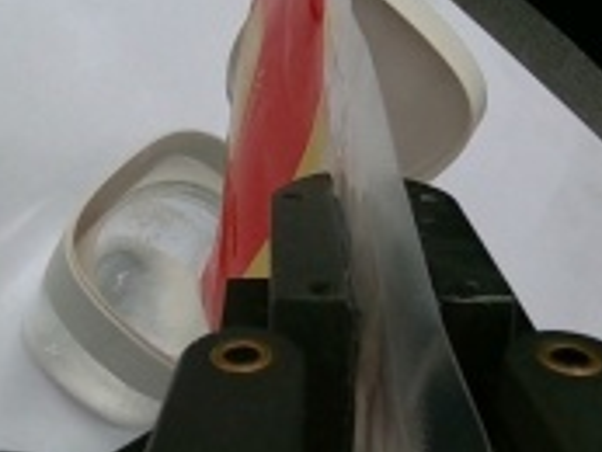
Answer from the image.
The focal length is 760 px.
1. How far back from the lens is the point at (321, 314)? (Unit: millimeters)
83
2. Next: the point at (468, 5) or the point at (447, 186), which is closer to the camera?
point at (447, 186)
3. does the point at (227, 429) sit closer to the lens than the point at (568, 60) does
Yes.
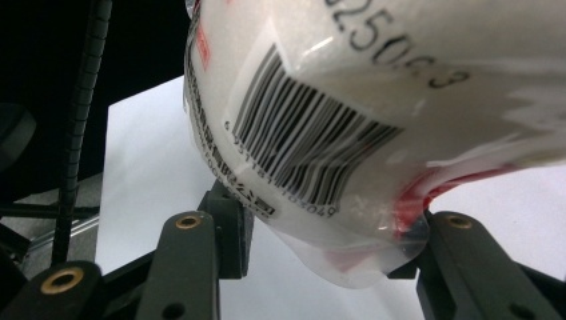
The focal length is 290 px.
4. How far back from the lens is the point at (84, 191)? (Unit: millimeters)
1295
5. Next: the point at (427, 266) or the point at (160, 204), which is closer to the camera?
point at (427, 266)
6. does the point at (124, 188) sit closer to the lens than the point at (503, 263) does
No.
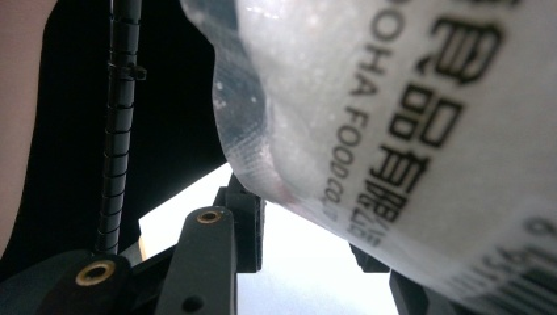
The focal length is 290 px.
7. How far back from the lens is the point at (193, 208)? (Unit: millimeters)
381
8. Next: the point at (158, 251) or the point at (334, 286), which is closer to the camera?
point at (334, 286)
